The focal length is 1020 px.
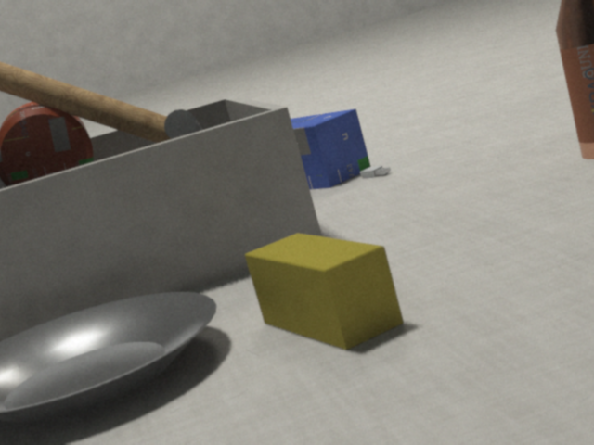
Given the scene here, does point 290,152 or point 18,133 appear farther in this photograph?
point 18,133

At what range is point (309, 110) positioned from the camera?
183.2cm

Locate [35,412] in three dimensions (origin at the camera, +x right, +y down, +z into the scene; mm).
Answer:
(-150, 109, 586)

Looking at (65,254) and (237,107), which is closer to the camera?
(65,254)

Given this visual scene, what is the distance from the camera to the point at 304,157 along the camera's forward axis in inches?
42.94

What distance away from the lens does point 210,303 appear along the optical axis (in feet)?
2.218

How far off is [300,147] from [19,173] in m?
0.318

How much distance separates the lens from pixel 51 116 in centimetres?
89.1

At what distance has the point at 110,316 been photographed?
739 mm

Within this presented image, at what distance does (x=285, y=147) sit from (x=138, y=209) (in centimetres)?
12.7

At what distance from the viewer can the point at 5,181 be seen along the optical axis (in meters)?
0.895

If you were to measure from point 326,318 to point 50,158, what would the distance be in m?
0.394

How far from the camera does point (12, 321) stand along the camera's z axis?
0.794 metres

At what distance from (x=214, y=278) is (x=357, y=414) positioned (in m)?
0.342

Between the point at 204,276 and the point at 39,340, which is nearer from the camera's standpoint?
the point at 39,340

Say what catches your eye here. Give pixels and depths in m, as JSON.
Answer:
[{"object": "plate", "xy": [74, 360], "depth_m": 0.706}, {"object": "hammer", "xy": [55, 93], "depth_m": 0.890}, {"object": "box", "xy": [326, 288], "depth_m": 0.588}]

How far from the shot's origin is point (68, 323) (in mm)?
742

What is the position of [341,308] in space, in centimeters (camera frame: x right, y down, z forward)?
(2.5, 5.0, 58.8)
